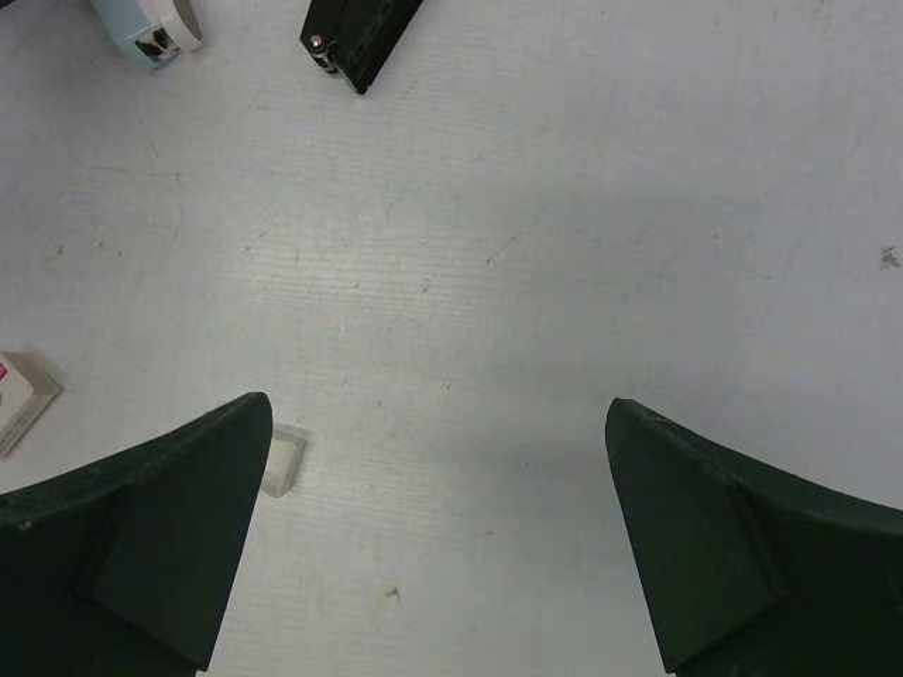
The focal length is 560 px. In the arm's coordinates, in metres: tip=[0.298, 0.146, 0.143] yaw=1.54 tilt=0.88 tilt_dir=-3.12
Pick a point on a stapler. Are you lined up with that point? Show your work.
Stapler: pixel (349, 35)
Spot straight below the gripper: (456, 375)
Offset right in the image ≈ -0.053 m
Offset up in the image ≈ 0.166 m
Image right, in the arm's axes = (cos(yaw), sin(yaw)) = (cos(1.54), sin(1.54)) = (0.031, 1.000)
Image up, in the arm's axes = (-sin(yaw), cos(yaw)) = (-1.000, 0.031)
Move = offset right × image right + offset up × image up = -0.053 × (0.031, 1.000) + 0.166 × (-1.000, 0.031) = (-0.168, -0.048) m
New position = tip + move = (0.298, 0.146) + (-0.168, -0.048) = (0.130, 0.098) m
Length of the move = √((-0.168)² + (-0.048)²) = 0.175 m
Lined up (within 0.02 m)? 0.175 ≥ 0.02, so no
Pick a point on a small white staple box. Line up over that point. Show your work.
Small white staple box: pixel (26, 388)
Spot straight below the gripper: (456, 375)
Offset right in the image ≈ -0.223 m
Offset up in the image ≈ -0.008 m
Image right, in the arm's axes = (cos(yaw), sin(yaw)) = (cos(1.54), sin(1.54)) = (0.031, 1.000)
Image up, in the arm's axes = (-sin(yaw), cos(yaw)) = (-1.000, 0.031)
Move = offset right × image right + offset up × image up = -0.223 × (0.031, 1.000) + (-0.008) × (-1.000, 0.031) = (0.001, -0.223) m
New position = tip + move = (0.298, 0.146) + (0.001, -0.223) = (0.299, -0.077) m
Length of the move = √(0.001² + (-0.223)²) = 0.223 m
Lined up already (within 0.02 m)? 0.223 ≥ 0.02, so no
